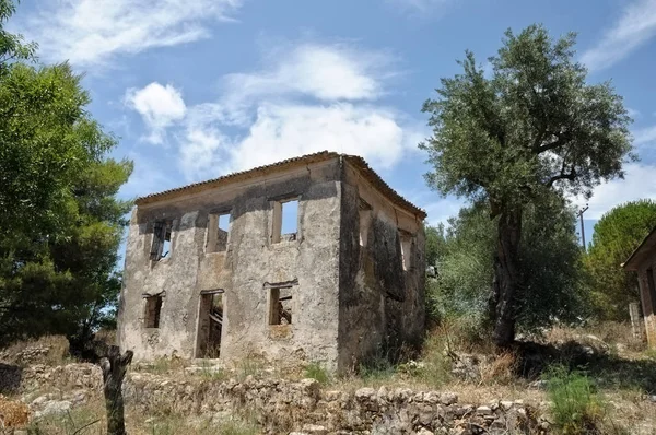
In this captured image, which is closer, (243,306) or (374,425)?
(374,425)

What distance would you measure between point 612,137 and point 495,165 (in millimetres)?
3453

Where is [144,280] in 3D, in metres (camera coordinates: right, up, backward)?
(-5.99, -2.06, -17.50)

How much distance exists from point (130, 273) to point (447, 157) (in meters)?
11.0

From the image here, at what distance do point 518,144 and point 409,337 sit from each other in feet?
22.3

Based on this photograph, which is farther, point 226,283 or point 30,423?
point 226,283

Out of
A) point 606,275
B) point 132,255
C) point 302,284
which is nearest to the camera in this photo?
point 302,284

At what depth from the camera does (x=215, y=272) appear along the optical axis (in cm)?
1596

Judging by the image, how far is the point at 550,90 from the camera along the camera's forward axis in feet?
47.9

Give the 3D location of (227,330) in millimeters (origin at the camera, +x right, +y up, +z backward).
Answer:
(-2810, -3179, -15039)

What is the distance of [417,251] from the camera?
1888 centimetres

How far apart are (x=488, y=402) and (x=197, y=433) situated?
524 centimetres

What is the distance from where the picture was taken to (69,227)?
1873 centimetres

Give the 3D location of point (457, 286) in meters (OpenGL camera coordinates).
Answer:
(4.33, -2.32, -17.89)

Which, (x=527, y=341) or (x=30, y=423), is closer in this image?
(x=30, y=423)

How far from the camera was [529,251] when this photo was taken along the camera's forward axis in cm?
1645

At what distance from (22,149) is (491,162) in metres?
10.7

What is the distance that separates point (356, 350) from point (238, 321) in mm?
3427

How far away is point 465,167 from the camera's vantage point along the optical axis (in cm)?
1423

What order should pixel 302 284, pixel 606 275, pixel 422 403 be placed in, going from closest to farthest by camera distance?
pixel 422 403
pixel 302 284
pixel 606 275

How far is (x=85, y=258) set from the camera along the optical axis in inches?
786

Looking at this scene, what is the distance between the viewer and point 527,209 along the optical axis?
1564 cm

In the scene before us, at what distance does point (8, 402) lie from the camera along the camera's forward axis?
11.1m
